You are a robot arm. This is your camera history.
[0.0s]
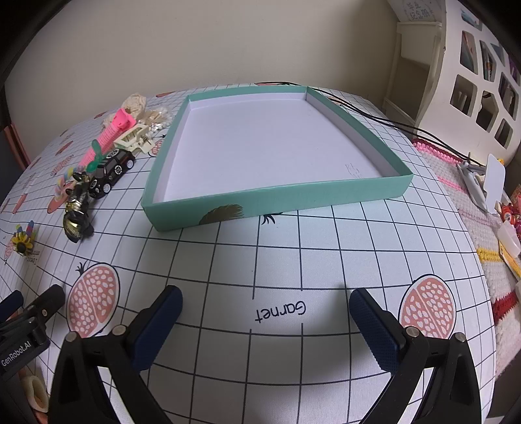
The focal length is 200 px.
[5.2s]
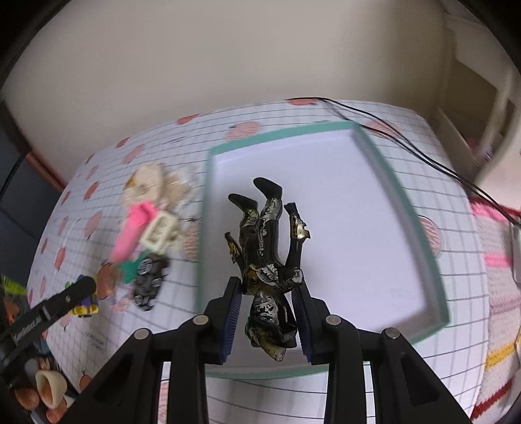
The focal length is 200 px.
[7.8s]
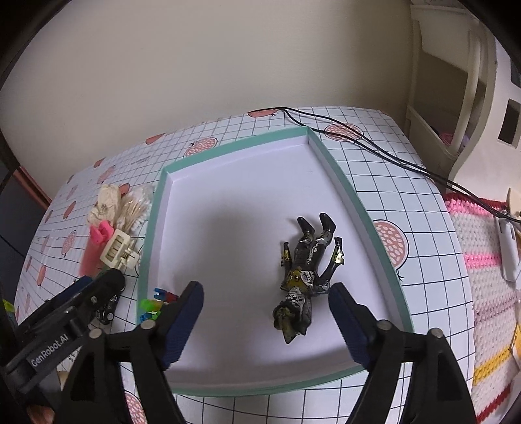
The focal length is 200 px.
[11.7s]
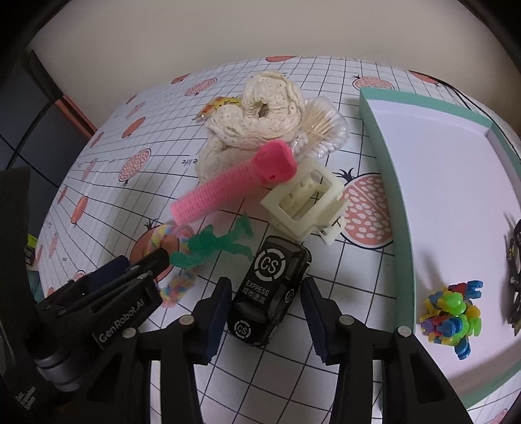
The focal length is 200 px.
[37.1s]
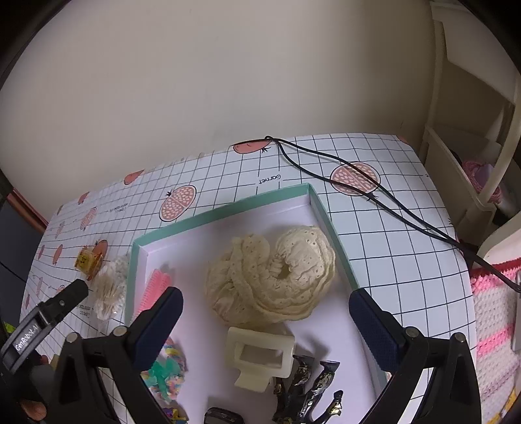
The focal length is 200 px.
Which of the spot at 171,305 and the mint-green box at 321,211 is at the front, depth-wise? The spot at 171,305
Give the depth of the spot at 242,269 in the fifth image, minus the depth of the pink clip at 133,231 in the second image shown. -7.0cm
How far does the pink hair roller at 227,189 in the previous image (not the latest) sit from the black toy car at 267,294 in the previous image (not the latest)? About 7.3cm
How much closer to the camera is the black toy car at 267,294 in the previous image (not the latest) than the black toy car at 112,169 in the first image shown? 6.5cm
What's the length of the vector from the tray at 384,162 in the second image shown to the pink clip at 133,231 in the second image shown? About 32.6cm
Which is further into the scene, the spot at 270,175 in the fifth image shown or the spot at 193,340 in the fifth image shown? The spot at 270,175 in the fifth image shown
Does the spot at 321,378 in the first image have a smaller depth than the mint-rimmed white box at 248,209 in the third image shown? Yes
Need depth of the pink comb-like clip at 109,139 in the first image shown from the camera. About 19.0cm
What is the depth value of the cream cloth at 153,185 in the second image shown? About 23.9cm
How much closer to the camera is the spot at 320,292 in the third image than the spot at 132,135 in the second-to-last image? 17.4cm
